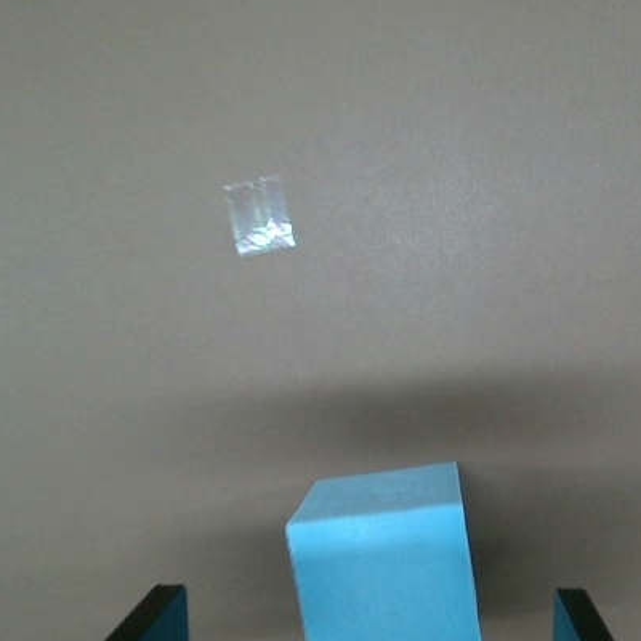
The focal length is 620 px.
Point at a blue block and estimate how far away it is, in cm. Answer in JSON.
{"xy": [380, 555], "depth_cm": 19.0}
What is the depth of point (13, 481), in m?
0.269
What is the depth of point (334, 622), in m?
0.193
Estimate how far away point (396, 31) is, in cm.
24.2
